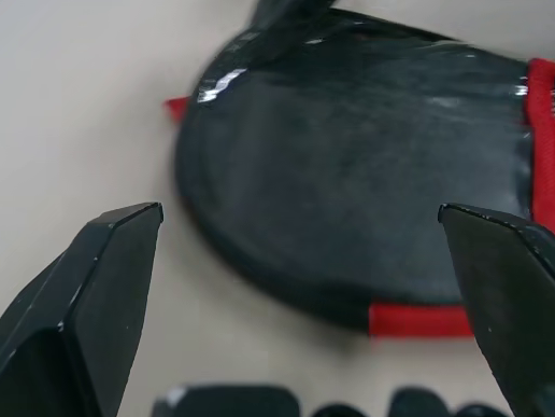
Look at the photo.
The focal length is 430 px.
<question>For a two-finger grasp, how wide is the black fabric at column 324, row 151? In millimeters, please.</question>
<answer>157 mm</answer>
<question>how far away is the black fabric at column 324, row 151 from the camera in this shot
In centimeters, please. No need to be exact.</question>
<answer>19 cm</answer>
